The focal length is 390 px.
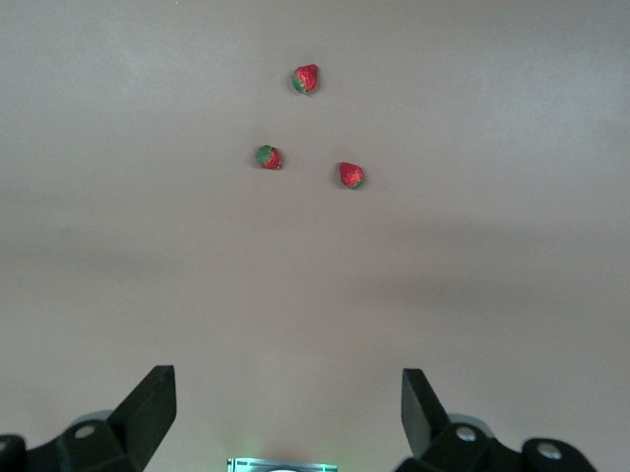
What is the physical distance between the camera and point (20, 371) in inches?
24.63

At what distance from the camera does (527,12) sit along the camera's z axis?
48.5 centimetres

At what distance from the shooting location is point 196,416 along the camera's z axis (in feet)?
2.133

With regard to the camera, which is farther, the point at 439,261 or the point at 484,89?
the point at 439,261

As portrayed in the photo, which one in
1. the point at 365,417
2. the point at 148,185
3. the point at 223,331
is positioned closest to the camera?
the point at 148,185

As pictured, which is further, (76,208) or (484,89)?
(76,208)

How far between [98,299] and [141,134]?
0.861 ft

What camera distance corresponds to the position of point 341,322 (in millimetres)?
602

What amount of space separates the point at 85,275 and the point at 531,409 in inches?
29.87

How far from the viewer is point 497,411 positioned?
0.650m

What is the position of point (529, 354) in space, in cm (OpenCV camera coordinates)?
(34.9, 19.2, 61.9)

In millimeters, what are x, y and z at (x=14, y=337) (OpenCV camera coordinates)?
(-476, 161, 608)

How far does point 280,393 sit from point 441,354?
0.270m

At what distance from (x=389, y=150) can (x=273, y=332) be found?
0.326 metres

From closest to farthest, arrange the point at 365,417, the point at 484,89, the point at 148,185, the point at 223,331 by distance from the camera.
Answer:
the point at 484,89 < the point at 148,185 < the point at 223,331 < the point at 365,417

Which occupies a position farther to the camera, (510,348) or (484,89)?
(510,348)

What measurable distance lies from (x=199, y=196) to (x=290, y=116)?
171 millimetres

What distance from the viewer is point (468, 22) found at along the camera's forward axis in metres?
0.488

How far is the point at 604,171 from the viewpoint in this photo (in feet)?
1.769

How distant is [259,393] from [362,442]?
0.202 metres

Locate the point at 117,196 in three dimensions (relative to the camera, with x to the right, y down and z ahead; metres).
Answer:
(-0.282, -0.056, 0.549)

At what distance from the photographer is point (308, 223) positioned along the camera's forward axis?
1.841 ft

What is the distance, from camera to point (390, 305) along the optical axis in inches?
23.43
